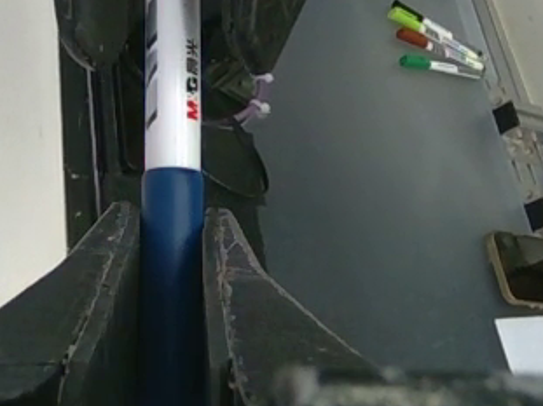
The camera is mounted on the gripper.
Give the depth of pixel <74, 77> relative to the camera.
53.2 cm
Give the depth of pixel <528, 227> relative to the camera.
84.5 cm
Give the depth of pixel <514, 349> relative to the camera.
74.2 cm
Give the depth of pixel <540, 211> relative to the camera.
84.9 cm
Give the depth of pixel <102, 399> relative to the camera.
9.0 cm
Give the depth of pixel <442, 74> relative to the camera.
85.5 cm
